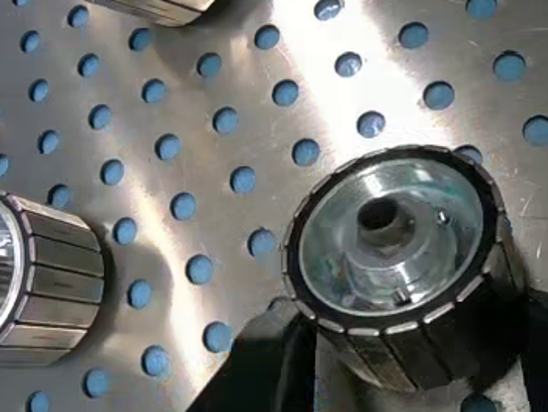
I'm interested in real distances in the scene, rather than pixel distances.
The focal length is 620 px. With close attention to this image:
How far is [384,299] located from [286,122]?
61 millimetres

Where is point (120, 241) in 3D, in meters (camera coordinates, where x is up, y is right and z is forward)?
(-0.008, -0.035, 0.147)

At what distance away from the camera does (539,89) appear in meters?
0.116

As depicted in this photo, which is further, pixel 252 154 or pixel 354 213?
pixel 252 154

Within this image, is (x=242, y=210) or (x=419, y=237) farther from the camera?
(x=242, y=210)

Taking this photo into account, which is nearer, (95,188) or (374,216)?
(374,216)

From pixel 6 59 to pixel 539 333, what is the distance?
0.156m

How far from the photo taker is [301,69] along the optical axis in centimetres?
13.9

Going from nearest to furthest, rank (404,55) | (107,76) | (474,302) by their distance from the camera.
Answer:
1. (474,302)
2. (404,55)
3. (107,76)

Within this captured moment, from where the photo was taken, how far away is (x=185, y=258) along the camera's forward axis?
0.454 feet

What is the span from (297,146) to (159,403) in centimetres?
6.2

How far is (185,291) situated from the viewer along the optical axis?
136mm

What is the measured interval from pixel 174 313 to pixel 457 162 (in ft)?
0.228

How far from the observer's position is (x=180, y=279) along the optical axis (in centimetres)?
13.8

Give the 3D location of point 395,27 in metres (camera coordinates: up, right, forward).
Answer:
(0.039, 0.026, 0.132)

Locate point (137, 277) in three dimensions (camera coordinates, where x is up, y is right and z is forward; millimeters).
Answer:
(-16, -30, 142)

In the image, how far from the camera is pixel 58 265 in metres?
0.133

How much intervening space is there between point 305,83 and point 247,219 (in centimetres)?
3.3

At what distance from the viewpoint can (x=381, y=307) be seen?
87 millimetres

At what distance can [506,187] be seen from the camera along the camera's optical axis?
11.4 centimetres

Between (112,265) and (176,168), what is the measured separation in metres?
0.026

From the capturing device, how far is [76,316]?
137 millimetres

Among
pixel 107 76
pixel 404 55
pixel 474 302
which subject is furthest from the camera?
pixel 107 76
